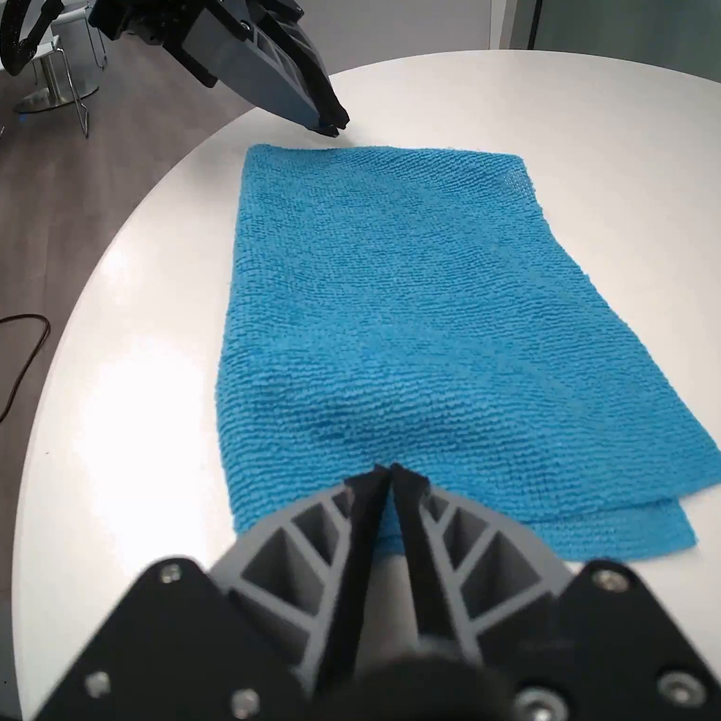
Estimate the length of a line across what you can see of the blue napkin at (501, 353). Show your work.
Real span ≈ 15.2 cm
Edges: (225, 330), (656, 366)
Span in the image = √((656 − 225)² + (366 − 330)²) = 433 px
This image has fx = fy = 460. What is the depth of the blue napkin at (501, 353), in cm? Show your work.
Depth = focal length × real span / span in the image = 460 × 15.2 / 433 = 16.1 cm
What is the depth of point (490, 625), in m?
0.065
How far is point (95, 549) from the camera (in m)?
0.107
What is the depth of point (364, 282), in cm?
17.8
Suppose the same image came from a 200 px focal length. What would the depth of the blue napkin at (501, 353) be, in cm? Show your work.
Depth = focal length × real span / span in the image = 200 × 15.2 / 433 = 7.0 cm
